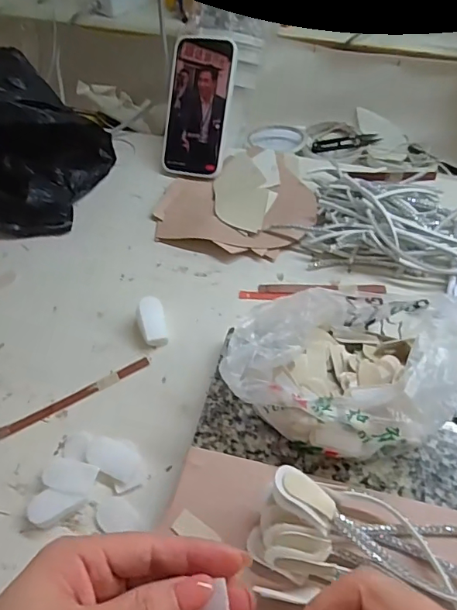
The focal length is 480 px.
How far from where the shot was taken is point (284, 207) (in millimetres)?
560

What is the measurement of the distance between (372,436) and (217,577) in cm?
15.4

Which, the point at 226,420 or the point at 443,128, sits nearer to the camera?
the point at 226,420

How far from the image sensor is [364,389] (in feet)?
1.19

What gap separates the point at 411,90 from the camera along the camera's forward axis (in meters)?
0.66

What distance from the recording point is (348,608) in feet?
0.67

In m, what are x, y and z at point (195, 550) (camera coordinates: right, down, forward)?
(-0.016, 0.116, 0.228)

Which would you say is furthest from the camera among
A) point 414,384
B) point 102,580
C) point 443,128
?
point 443,128

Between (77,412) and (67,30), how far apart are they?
25.40 inches

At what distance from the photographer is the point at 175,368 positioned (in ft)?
1.47

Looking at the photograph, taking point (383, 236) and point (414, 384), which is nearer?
point (414, 384)

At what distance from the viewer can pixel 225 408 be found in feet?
1.29

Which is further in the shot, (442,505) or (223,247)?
(223,247)

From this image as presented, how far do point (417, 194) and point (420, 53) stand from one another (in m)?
0.24

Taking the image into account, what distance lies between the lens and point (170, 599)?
212 millimetres

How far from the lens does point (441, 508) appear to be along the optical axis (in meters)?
0.34

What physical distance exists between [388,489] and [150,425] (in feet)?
0.64

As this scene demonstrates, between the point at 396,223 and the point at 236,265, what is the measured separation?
17.9 cm

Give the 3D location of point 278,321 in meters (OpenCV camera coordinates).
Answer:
(0.041, 0.013, 0.394)

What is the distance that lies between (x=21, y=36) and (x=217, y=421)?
77.5cm

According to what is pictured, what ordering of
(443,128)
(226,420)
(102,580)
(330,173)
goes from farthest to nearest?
1. (443,128)
2. (330,173)
3. (226,420)
4. (102,580)

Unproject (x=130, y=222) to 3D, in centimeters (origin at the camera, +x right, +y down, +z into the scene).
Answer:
(-11.8, -10.0, 57.6)

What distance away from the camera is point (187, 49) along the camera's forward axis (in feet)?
1.96
